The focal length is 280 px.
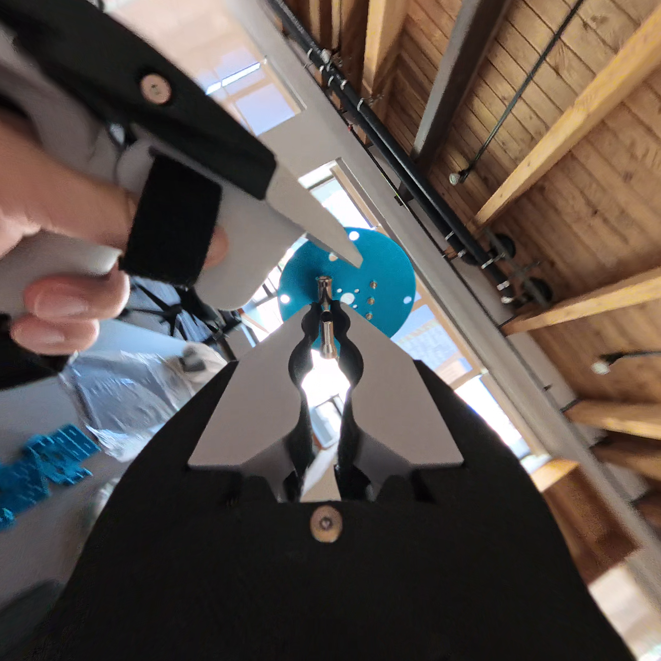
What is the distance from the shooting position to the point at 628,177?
1911 mm

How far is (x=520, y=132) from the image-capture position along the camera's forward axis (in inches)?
93.59

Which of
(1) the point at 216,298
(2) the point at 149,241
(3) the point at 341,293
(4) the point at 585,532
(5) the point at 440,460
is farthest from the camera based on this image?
(4) the point at 585,532

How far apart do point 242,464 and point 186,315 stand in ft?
10.788

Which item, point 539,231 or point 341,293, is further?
point 539,231

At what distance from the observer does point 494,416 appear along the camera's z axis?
3677 millimetres

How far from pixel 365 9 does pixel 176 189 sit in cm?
477.5

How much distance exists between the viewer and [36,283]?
0.088 m

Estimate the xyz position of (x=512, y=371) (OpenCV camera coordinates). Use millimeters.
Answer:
(2286, 514, 3492)

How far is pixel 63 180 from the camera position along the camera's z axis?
7.2 centimetres

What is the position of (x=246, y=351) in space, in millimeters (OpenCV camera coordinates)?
(-1122, 283, 3712)

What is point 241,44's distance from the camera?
4562mm

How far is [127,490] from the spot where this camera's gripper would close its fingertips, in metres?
0.113

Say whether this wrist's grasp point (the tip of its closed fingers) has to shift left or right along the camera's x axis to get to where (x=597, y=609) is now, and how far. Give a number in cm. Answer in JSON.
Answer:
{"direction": "right", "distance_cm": 4.4}

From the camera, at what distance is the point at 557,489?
3.229 metres

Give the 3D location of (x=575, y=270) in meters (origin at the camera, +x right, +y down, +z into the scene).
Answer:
(2.292, -0.563, 2.599)

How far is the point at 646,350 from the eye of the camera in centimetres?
242.1

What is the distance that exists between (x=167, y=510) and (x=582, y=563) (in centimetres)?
477.8

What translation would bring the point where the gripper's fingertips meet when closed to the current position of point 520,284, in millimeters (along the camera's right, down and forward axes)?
(2229, -527, 3106)

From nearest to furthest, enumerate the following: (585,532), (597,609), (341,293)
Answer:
(597,609), (341,293), (585,532)

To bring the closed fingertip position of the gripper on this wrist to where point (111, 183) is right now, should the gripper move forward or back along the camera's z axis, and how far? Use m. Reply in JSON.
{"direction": "back", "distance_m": 0.072}

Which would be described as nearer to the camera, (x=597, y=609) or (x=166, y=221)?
(x=597, y=609)

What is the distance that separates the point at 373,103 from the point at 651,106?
2.724 metres

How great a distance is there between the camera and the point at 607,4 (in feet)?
5.240

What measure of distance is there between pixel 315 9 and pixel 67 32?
5.130 meters

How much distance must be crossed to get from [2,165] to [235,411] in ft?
0.261
